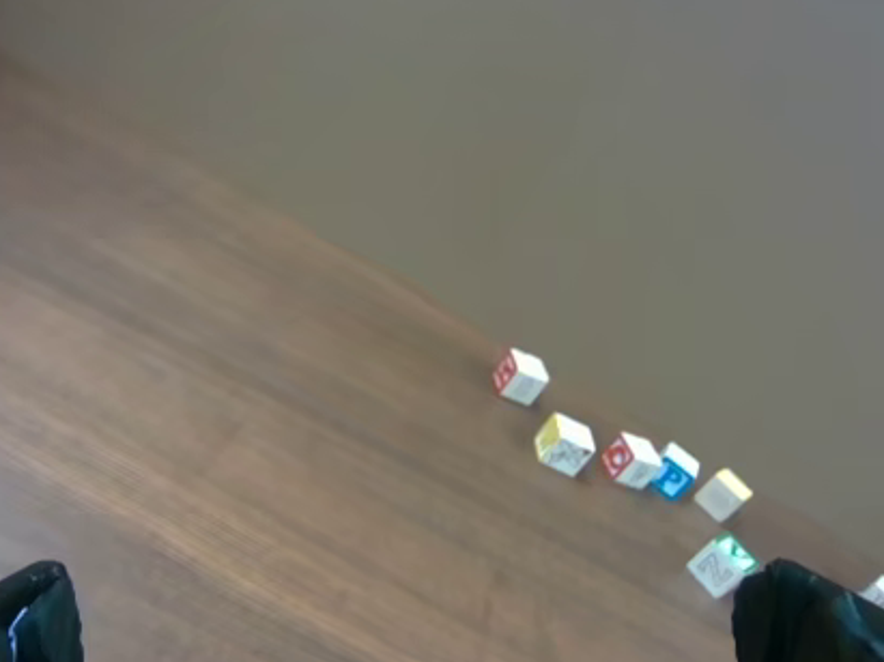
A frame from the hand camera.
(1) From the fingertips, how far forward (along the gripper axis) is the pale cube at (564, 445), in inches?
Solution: 13.8
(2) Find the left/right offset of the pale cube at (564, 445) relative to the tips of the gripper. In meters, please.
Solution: right: 0.102
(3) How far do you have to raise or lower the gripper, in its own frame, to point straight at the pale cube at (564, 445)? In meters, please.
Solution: down: 0.209
